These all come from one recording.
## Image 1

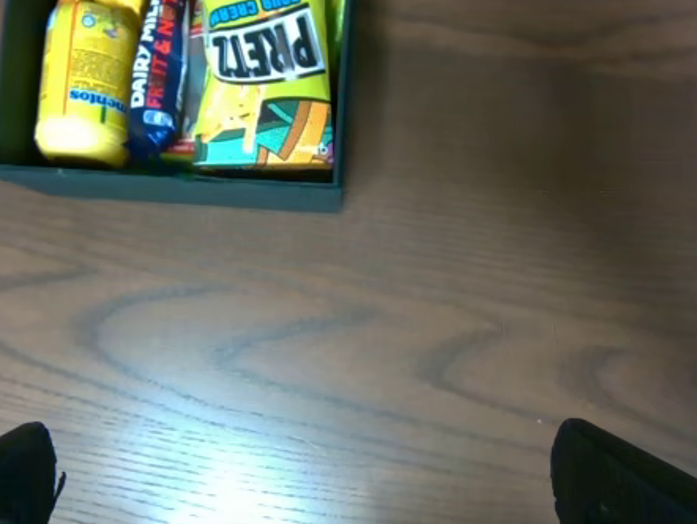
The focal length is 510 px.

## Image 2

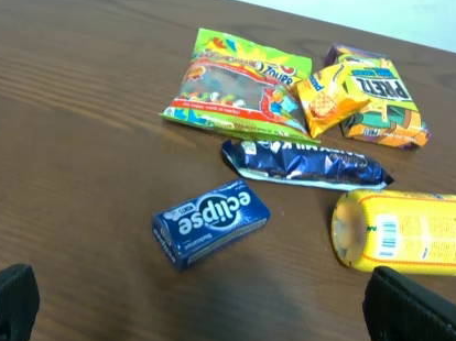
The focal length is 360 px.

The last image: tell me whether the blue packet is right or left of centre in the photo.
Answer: right
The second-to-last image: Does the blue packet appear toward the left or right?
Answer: left
